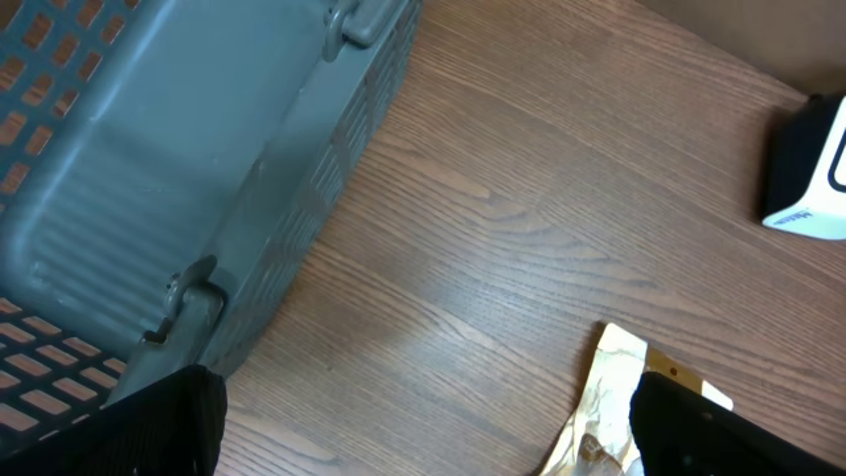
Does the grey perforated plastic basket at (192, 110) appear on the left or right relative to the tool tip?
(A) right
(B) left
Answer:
B
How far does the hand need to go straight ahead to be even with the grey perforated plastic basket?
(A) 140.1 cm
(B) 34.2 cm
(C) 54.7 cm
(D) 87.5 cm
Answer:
B
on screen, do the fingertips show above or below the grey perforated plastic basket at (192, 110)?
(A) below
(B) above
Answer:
A
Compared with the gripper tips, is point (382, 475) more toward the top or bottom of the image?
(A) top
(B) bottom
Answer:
B
